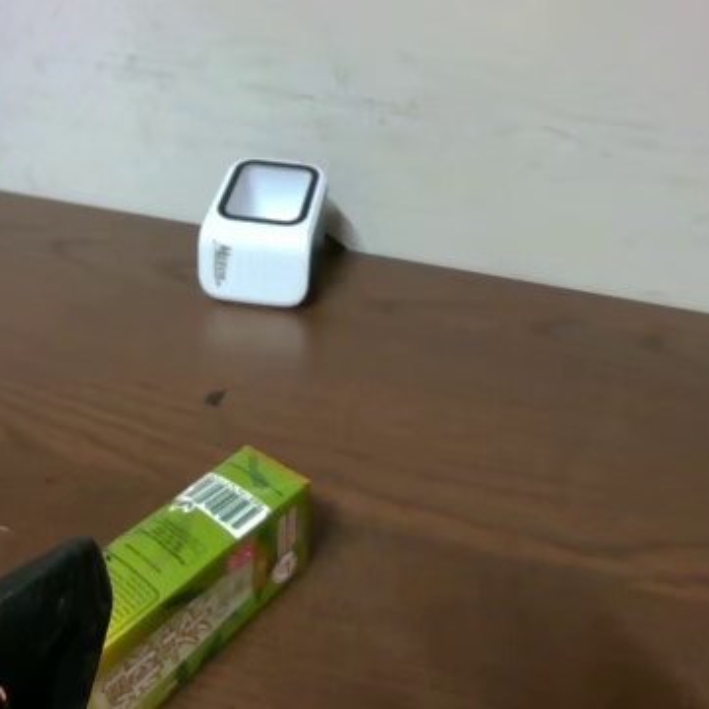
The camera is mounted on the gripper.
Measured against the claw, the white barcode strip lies left.
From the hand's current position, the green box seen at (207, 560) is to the left.
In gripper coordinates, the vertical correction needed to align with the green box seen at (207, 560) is 8.6 cm down.
